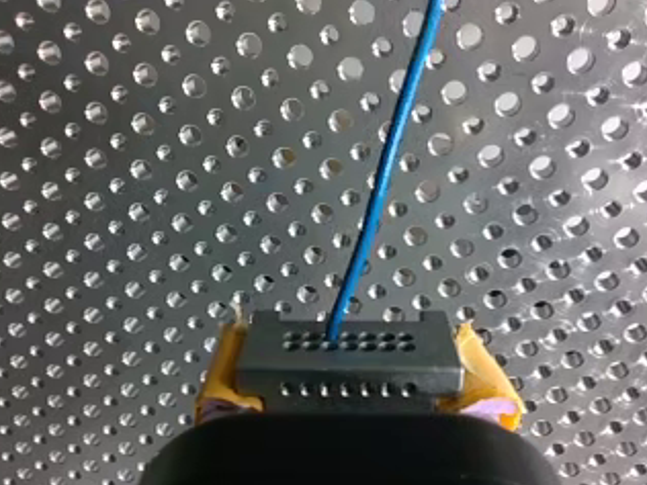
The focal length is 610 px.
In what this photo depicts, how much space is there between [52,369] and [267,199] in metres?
0.16

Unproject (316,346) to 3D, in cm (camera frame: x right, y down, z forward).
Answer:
(-0.1, 2.0, 11.9)

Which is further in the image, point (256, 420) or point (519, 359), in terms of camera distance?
point (519, 359)

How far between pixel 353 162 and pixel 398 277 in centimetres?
5.6

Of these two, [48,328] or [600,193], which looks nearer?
[600,193]

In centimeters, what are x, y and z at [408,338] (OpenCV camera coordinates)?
(1.7, 1.9, 12.1)

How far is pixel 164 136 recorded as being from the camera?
25.9 cm

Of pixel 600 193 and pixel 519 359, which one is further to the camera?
pixel 519 359

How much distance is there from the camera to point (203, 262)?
0.920 feet

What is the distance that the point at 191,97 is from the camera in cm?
25.0

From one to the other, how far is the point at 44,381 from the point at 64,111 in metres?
0.15

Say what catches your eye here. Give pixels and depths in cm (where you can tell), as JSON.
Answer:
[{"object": "blue cable", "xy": [379, 181]}, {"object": "black connector", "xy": [349, 355], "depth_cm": 11.6}]

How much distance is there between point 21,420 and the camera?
1.125 ft

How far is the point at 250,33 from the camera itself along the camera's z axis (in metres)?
0.24

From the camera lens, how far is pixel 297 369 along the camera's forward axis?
113 mm

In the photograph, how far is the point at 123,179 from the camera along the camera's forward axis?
0.27m

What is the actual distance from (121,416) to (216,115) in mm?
173

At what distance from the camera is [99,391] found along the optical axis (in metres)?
0.32
